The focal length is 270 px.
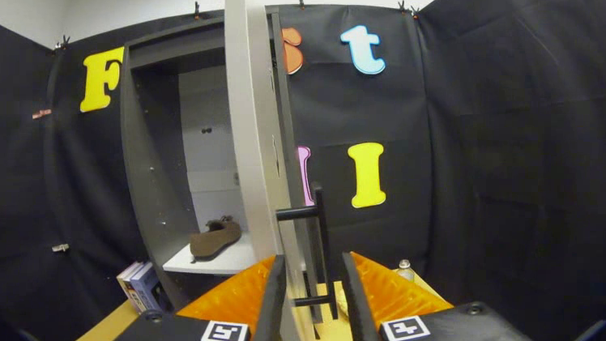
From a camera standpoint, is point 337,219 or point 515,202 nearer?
point 515,202

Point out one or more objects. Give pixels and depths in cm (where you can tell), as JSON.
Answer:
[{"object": "white shelf", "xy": [215, 264], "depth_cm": 54.0}, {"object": "tall grey shoe cabinet", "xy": [142, 150], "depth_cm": 54.0}, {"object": "black bar handle", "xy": [322, 247]}, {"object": "small capped bottle", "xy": [405, 265]}, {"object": "wooden tabletop", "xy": [106, 328]}]

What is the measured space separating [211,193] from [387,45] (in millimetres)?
869

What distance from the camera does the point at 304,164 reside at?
0.890 m

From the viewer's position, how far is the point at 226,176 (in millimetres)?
776

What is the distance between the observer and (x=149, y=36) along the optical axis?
0.447 m

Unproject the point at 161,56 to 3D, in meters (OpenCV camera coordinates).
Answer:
(-0.312, -0.274, 0.466)

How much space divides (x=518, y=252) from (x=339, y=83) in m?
0.877

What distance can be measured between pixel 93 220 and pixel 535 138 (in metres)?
1.533

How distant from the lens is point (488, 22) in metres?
0.542

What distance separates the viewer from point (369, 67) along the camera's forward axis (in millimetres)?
861

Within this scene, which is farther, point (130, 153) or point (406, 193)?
point (406, 193)

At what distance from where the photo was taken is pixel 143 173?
536mm

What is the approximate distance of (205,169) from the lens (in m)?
0.773

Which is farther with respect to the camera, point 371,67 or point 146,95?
point 371,67

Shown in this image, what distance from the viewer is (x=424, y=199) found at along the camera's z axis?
90.5cm

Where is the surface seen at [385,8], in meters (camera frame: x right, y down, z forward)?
(0.341, -0.762, 0.866)

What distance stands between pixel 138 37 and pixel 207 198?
831 mm
